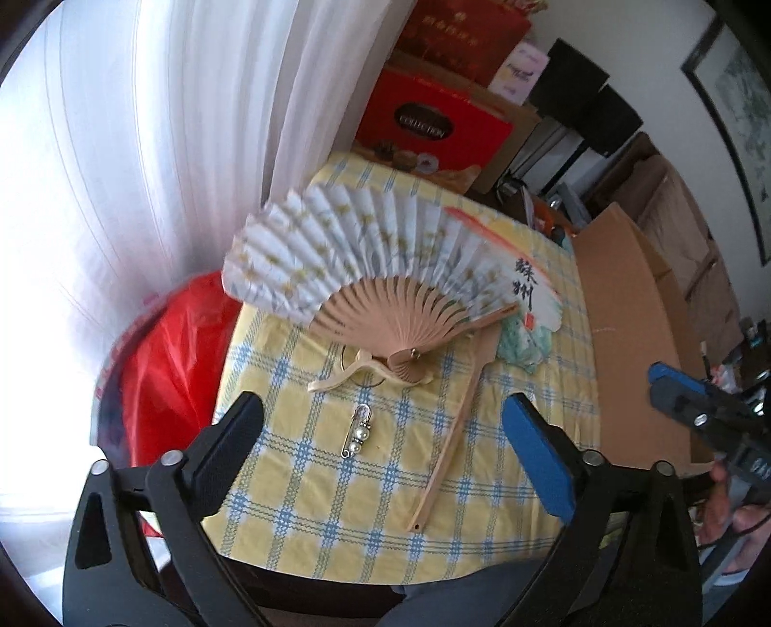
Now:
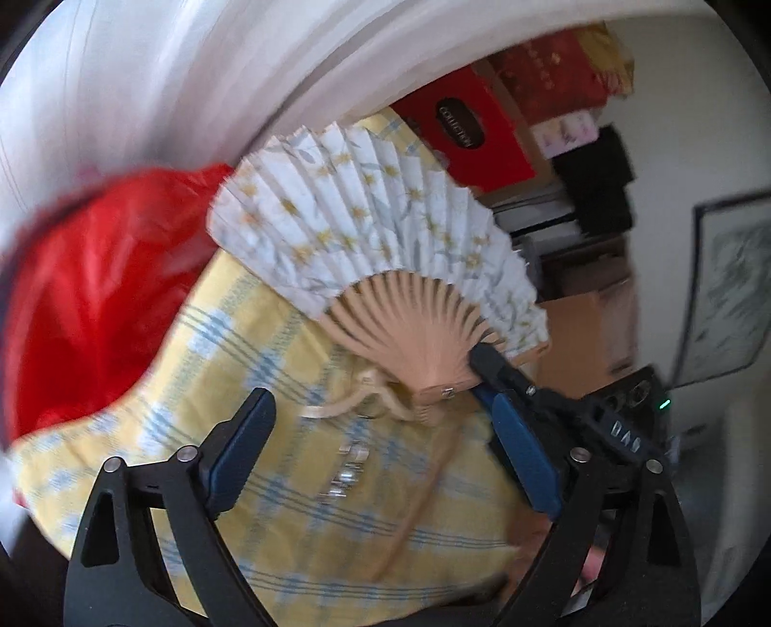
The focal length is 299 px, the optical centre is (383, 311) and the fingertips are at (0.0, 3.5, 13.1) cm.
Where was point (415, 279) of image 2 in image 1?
[377, 282]
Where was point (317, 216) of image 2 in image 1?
[293, 260]
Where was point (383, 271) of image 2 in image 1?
[349, 283]
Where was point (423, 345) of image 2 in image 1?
[392, 326]
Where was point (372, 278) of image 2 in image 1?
[342, 290]
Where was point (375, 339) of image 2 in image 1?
[354, 330]
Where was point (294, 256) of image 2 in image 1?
[284, 291]
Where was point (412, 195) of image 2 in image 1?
[365, 220]
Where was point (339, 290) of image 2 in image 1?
[320, 304]
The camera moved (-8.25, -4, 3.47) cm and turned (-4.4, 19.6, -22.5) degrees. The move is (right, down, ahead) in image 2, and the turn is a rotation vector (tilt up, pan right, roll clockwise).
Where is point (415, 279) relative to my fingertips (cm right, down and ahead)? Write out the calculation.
Same point in image 1: (377, 282)
Lens distortion: small
Corrected for the turn = (377, 282) rotated by (4.4, -19.6, 22.5) degrees = (289, 235)
Parallax in x = 289 − 415 = -126 px
Pixels from centre = 289 − 383 = -94 px
Depth = (focal length × move right − pixels from centre × move ahead) / parallax = (299 × (-8.25) − (-94) × 3.47) / (-126) = (-2466.75 − (-326.18)) / (-126) = -2140.57 / (-126) = 17.0 cm
Right of the camera = (x − centre x) × depth / focal length = (415 − 383) × 17.0 / 299 = 1.8 cm
Down from the camera = (y − centre y) × depth / focal length = (279 − 311) × 17.0 / 299 = -1.8 cm
Offset = (right, down, depth) − fingertips = (1.8, -1.8, 17.0) − (0.0, 3.5, 13.1) = (1.8, -5.3, 3.9) cm
Would the fingertips close on that exact spot? no
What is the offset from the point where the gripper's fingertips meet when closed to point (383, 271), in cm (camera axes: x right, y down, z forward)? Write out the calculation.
Same point in image 1: (349, 283)
Lens distortion: small
Corrected for the turn = (349, 283) rotated by (4.4, -19.6, 22.5) degrees = (259, 223)
Parallax in x = 259 − 383 = -124 px
Pixels from centre = 259 − 383 = -124 px
Depth = (focal length × move right − pixels from centre × move ahead) / parallax = (299 × (-8.25) − (-124) × 3.47) / (-124) = (-2466.75 − (-430.28)) / (-124) = -2036.47 / (-124) = 16.4 cm
Right of the camera = (x − centre x) × depth / focal length = (383 − 383) × 16.4 / 299 = 0.0 cm
Down from the camera = (y − centre y) × depth / focal length = (271 − 311) × 16.4 / 299 = -2.2 cm
Offset = (right, down, depth) − fingertips = (0.0, -2.2, 16.4) − (0.0, 3.5, 13.1) = (0.0, -5.7, 3.3) cm
Would the fingertips close on that exact spot? no
